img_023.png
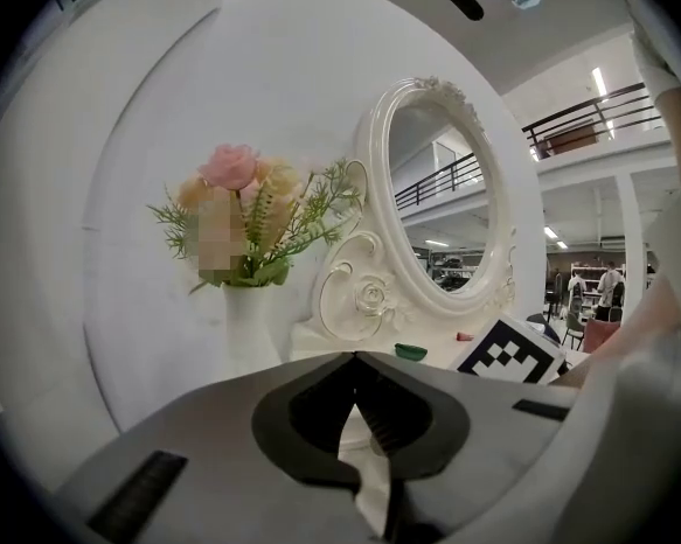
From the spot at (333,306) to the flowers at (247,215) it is 19.1 cm.
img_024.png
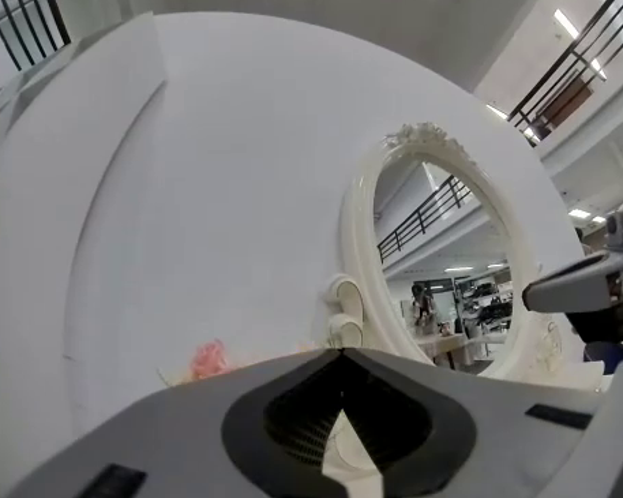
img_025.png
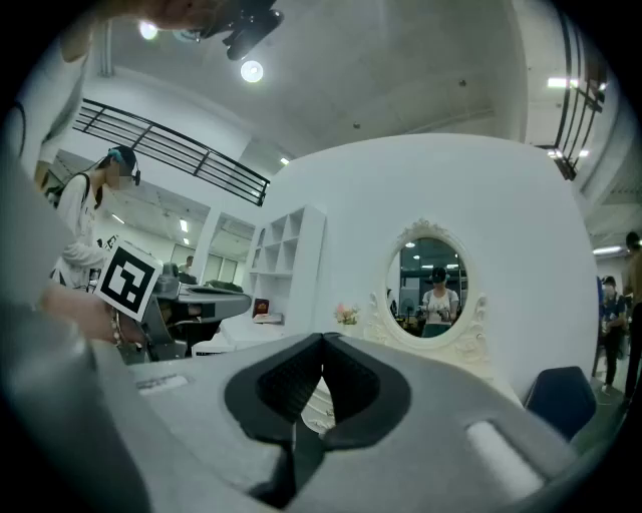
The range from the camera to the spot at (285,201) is 228.5 cm.
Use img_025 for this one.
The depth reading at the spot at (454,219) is 70.0 cm.
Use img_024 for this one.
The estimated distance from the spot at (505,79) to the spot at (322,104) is 543.6 cm.
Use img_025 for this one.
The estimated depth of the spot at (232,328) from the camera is 101.6 cm.
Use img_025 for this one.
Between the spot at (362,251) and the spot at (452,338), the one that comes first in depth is the spot at (452,338).
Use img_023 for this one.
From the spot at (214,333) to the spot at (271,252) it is 21.5 cm.
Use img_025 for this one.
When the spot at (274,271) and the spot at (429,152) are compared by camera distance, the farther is the spot at (274,271).
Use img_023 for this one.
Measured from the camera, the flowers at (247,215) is 12.7 cm away.
